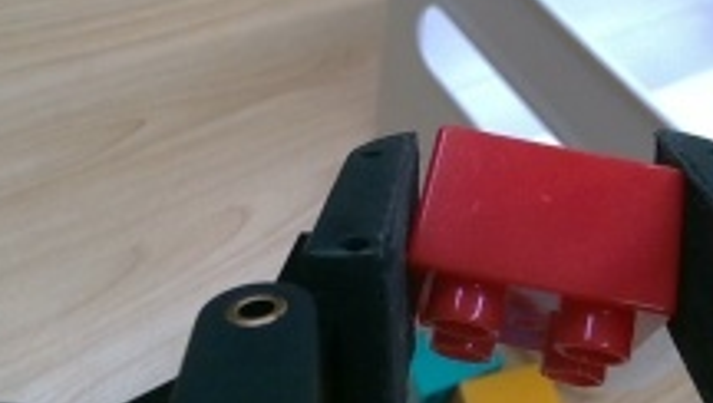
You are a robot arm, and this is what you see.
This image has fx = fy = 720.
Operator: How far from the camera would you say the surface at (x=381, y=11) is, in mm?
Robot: 387mm
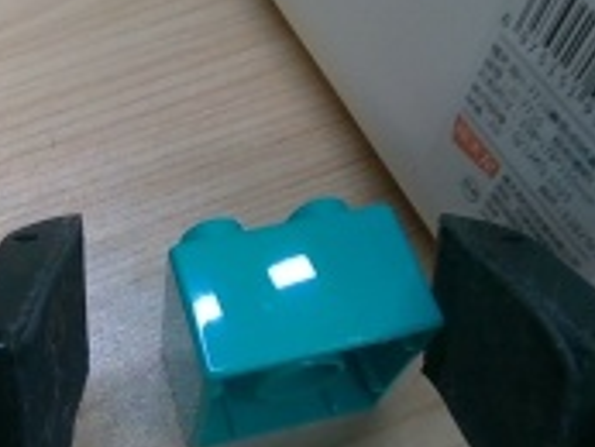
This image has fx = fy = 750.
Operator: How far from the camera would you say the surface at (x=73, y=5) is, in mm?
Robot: 158mm
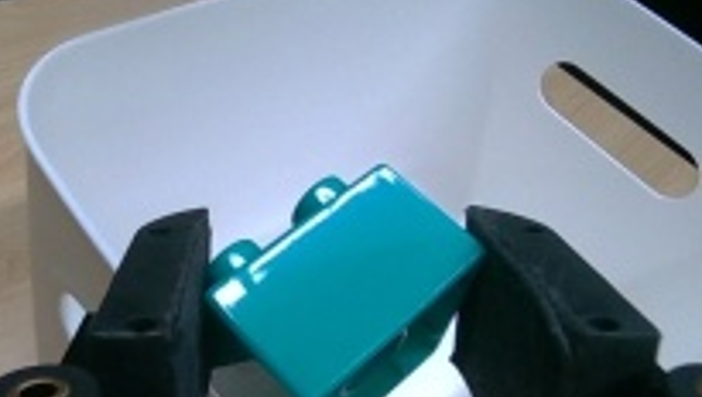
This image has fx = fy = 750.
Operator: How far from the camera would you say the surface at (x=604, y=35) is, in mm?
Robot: 335mm
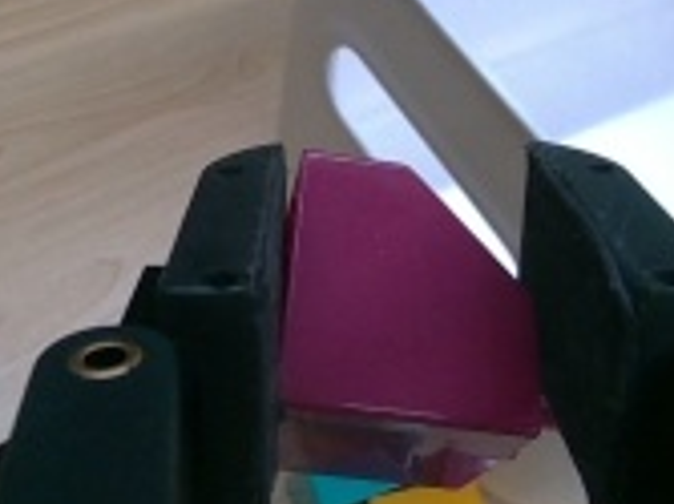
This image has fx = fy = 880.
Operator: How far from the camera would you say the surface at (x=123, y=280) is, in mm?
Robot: 300mm
